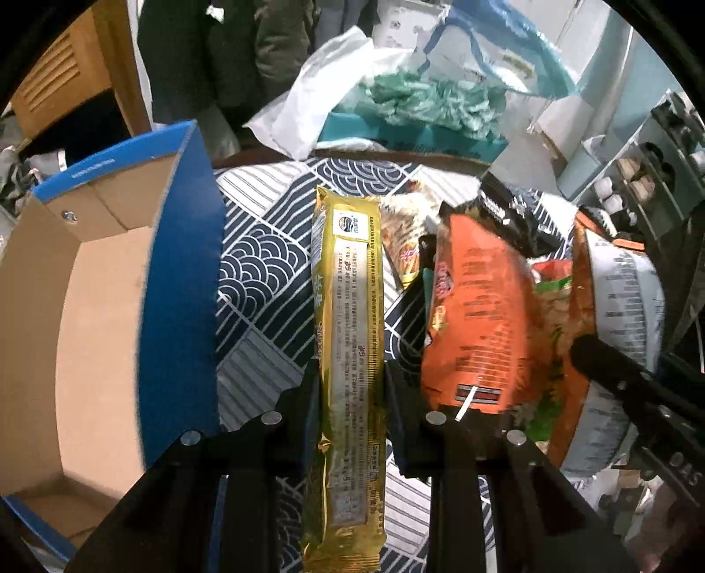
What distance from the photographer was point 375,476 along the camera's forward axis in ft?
0.32

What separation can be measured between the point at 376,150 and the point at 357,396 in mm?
372

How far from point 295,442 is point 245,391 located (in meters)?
0.12

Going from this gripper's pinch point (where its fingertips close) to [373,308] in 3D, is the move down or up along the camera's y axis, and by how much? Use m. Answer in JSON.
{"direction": "up", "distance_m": 0.030}

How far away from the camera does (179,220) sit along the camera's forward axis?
12.7 centimetres

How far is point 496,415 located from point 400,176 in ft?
0.77

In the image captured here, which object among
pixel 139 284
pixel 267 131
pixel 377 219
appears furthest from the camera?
pixel 267 131

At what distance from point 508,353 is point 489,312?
2.6 cm

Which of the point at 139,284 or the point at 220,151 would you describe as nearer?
the point at 139,284

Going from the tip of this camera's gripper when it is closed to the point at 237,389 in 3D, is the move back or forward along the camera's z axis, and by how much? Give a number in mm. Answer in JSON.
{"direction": "forward", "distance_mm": 46}

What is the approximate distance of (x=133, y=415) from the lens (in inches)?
6.05

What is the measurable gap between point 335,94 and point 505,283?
0.34 metres

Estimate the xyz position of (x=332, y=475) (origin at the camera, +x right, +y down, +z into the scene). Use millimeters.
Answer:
(-8, 74, 94)

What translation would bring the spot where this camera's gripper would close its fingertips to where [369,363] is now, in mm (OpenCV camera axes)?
(8, -6, -17)

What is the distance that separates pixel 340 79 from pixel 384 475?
0.44 metres

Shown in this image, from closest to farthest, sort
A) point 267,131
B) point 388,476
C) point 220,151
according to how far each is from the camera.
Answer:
point 388,476
point 267,131
point 220,151

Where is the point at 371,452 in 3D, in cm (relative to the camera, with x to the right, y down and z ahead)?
(0.9, 6.6, 10.1)

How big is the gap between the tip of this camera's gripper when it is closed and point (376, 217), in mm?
80

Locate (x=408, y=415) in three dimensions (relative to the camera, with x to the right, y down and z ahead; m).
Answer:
(0.019, 0.039, 0.082)

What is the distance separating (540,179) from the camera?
0.95m

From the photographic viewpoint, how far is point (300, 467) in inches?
2.52

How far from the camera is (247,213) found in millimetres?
231

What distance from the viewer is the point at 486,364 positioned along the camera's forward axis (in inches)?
5.09

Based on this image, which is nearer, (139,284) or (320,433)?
(320,433)

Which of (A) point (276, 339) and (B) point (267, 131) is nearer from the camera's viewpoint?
(A) point (276, 339)

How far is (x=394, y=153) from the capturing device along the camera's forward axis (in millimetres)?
379

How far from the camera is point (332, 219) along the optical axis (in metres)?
0.14
